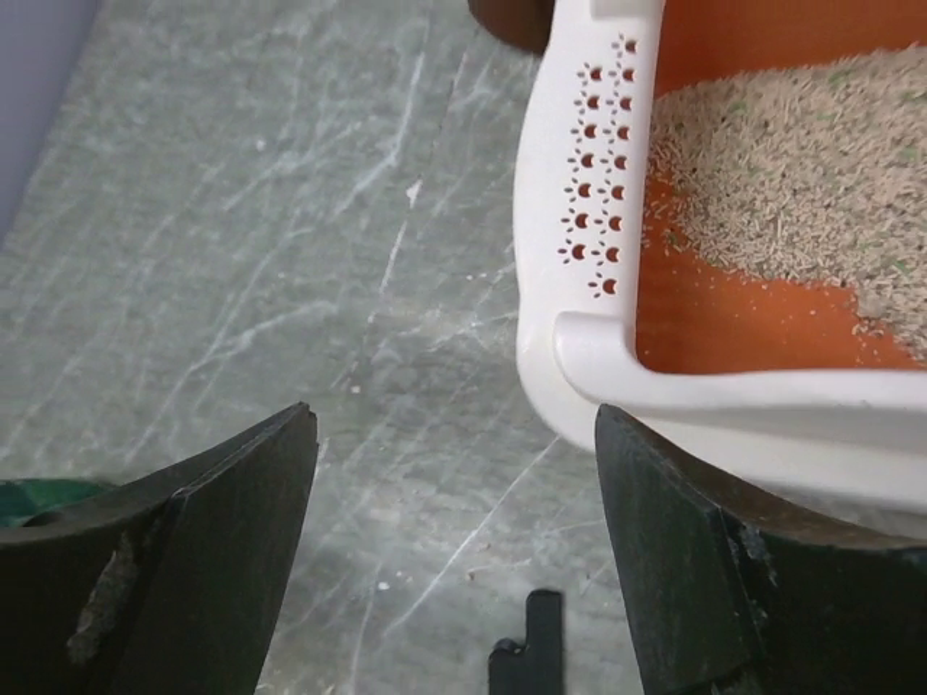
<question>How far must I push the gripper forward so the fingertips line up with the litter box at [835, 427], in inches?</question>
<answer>1.1 in</answer>
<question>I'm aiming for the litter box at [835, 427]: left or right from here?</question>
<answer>right</answer>
